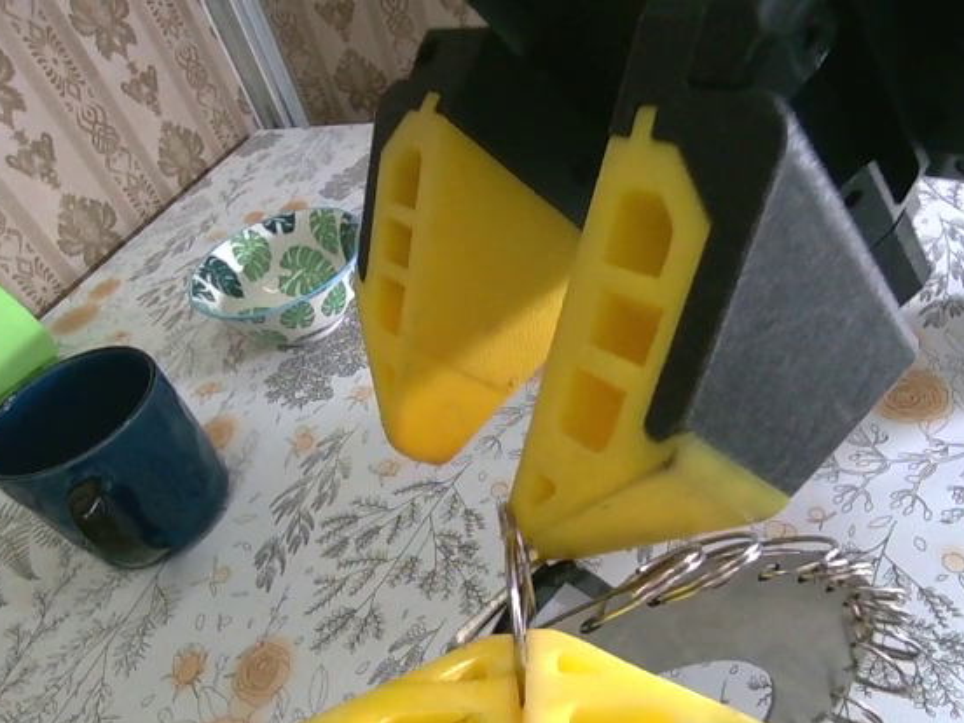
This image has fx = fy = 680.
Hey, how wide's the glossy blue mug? To grasp the glossy blue mug, the gripper must open about 8.3 cm.
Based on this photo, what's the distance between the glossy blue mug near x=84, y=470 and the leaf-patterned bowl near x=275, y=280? Measured in 3D, the distance from the glossy blue mug near x=84, y=470 to the leaf-patterned bowl near x=275, y=280 is 23.6 cm.
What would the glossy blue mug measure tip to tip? Judging from the image, the glossy blue mug is about 11.6 cm long.
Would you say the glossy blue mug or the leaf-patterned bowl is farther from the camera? Of the glossy blue mug and the leaf-patterned bowl, the more distant from the viewpoint is the leaf-patterned bowl.
